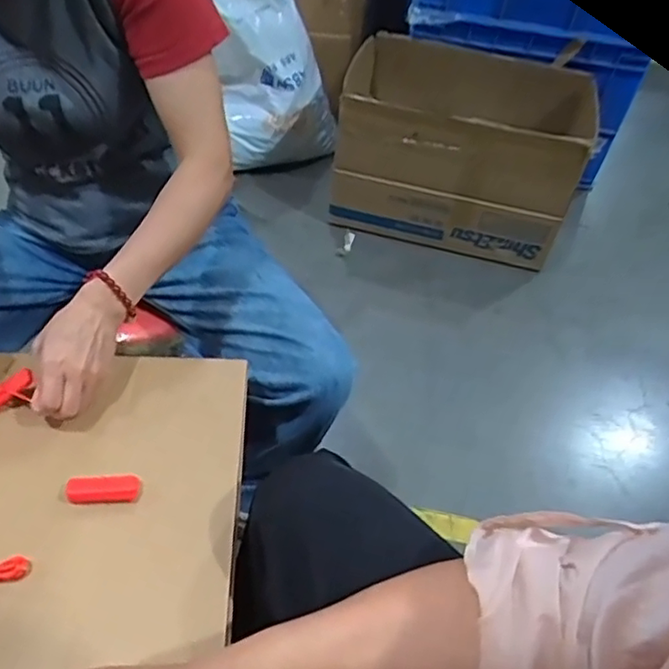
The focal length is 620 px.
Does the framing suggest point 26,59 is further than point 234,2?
No

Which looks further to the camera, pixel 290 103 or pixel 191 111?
pixel 290 103

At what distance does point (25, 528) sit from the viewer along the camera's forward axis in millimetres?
534

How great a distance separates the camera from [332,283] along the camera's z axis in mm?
1423

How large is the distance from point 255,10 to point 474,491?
3.846ft

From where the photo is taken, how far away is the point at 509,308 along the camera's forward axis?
1.420 m

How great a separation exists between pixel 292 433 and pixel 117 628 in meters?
0.314

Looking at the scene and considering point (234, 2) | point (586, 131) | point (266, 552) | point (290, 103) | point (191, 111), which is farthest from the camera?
point (586, 131)

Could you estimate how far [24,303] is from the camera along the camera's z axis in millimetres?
815

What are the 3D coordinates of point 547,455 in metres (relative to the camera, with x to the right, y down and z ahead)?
(0.473, 0.268, 1.378)

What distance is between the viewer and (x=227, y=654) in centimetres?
37.7

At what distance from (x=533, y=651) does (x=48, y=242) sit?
743mm

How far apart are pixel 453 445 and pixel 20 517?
100.8 centimetres

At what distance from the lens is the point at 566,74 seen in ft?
5.224

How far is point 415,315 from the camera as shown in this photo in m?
1.399

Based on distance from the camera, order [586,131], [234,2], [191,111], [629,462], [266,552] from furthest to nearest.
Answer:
[586,131] > [234,2] > [629,462] > [191,111] > [266,552]

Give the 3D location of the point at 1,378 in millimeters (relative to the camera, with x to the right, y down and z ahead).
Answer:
(-337, 45, 629)

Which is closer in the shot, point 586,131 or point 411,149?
point 411,149

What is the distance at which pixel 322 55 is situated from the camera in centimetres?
174.3

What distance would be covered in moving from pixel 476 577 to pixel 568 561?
59mm

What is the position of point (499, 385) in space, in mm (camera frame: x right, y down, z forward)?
(371, 114, 1396)

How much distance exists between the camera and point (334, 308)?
4.606 feet

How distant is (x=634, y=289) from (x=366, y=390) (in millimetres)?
689
